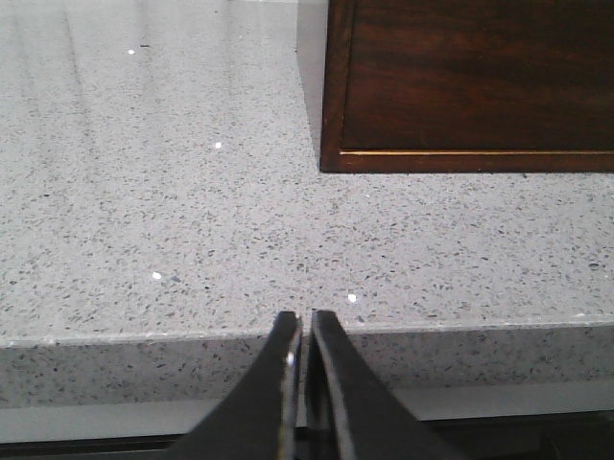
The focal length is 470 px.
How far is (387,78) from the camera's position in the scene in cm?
25.6

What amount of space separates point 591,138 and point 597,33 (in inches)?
2.50

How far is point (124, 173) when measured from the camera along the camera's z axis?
0.283 meters

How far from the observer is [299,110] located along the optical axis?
372 mm

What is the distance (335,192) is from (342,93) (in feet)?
0.181

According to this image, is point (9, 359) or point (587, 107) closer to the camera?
point (9, 359)

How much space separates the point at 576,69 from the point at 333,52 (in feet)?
0.433

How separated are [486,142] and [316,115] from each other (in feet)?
0.345

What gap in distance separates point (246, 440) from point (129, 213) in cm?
20.6

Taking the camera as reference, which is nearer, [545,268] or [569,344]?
[569,344]

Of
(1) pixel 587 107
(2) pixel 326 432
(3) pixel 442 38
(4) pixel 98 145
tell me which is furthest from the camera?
(4) pixel 98 145

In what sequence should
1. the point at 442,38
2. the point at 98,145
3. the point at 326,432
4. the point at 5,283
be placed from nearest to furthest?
the point at 326,432
the point at 5,283
the point at 442,38
the point at 98,145

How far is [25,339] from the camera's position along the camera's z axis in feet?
0.596

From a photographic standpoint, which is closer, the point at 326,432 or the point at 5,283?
the point at 326,432

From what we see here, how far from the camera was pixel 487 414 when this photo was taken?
216 mm

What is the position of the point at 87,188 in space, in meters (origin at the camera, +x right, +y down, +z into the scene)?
(-0.124, -0.013, 0.269)

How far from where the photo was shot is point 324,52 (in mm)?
251

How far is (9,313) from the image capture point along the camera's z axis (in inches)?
7.52

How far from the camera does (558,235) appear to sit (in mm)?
242

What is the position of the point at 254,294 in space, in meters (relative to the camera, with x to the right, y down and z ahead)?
(-0.023, 0.036, 0.203)

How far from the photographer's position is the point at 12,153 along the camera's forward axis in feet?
0.985

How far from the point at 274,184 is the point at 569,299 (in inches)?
6.28

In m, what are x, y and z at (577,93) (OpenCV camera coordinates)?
(0.149, -0.065, 0.265)
